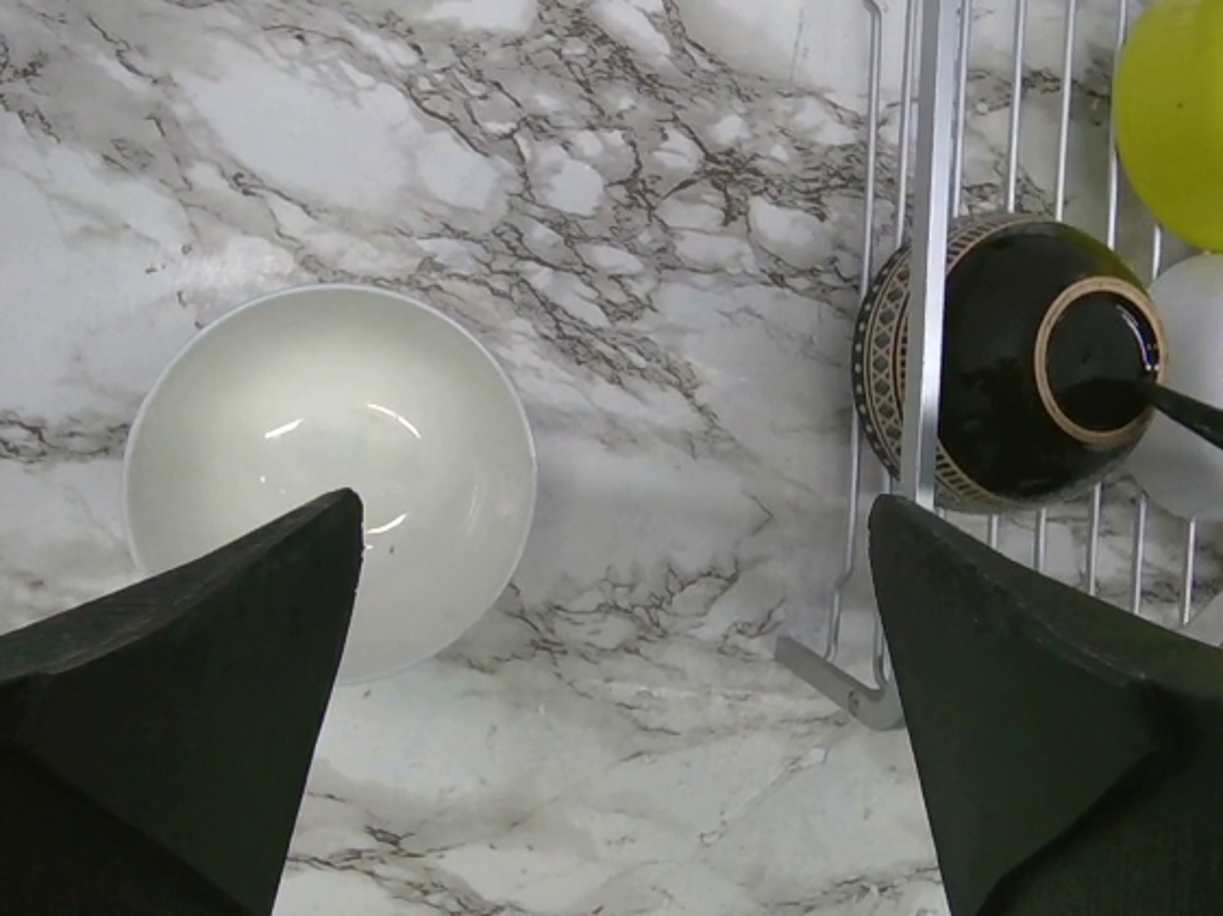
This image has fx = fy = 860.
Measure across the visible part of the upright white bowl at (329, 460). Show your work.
Physical span ≈ 12.1 cm
Opposite edges: (164, 372), (517, 566)
Span in the image = sqrt((517 - 164)^2 + (566 - 372)^2) = 403 px
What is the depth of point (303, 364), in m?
0.309
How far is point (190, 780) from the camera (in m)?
0.093
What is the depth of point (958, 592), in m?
0.107
